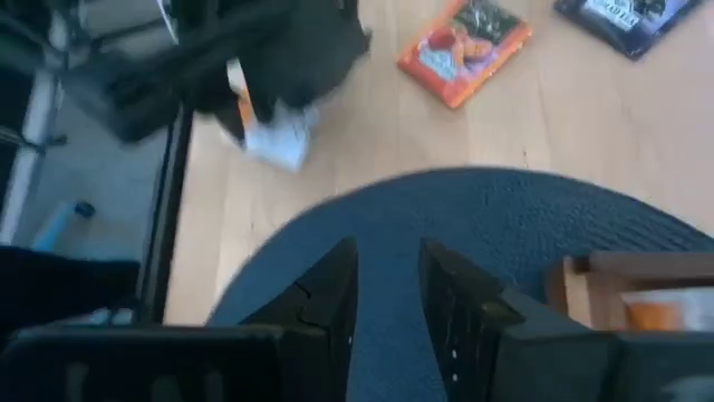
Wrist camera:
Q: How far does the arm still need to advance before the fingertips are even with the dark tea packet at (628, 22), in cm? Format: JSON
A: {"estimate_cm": 15.5}
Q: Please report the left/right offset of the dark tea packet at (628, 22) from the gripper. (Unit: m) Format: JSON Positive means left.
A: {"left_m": -0.161}
